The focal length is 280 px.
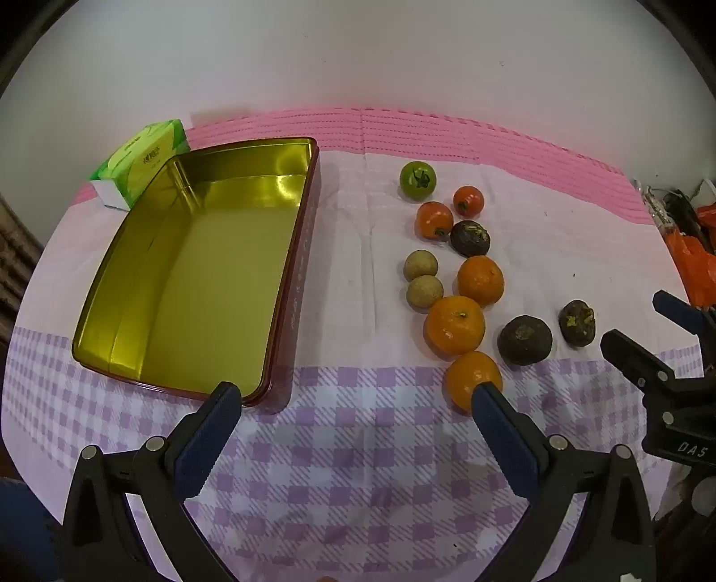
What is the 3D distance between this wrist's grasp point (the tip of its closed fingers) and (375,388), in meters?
0.048

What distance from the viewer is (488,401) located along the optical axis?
0.283 ft

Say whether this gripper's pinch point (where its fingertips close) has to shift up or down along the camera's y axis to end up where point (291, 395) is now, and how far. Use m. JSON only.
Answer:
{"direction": "down", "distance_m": 0.025}

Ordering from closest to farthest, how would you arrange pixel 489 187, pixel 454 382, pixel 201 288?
pixel 454 382, pixel 201 288, pixel 489 187

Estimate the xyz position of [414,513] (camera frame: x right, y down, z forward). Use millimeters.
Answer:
(35, 128, 131)

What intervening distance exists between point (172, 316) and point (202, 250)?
67 mm

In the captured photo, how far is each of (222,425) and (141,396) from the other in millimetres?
144

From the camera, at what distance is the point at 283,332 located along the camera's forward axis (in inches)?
5.81

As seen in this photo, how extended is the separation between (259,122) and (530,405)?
1.590ft

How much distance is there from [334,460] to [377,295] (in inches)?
4.69

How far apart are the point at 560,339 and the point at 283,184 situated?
305mm

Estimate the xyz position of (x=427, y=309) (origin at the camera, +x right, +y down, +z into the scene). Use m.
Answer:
(0.052, 0.004, 0.199)

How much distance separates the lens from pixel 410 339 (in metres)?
0.188

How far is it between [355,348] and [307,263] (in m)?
0.078

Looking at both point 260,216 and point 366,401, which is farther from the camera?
point 260,216

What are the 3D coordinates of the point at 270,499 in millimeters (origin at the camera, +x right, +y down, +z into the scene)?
(-53, 121, 134)

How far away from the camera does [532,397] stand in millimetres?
166

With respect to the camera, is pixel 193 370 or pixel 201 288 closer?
pixel 193 370

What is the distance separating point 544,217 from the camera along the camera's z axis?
0.260 metres

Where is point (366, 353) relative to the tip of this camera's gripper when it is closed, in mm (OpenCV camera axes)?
(7, -1, 53)

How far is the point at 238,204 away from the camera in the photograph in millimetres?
251

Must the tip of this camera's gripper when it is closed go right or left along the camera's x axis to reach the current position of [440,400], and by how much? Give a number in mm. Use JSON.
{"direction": "right", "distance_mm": 56}

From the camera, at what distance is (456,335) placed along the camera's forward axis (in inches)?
6.43

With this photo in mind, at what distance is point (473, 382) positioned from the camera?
0.485 ft

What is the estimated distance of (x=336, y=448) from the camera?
15.3 cm

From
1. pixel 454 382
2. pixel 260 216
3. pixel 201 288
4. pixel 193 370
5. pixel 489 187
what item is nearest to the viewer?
pixel 454 382

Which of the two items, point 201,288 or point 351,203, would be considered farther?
point 351,203
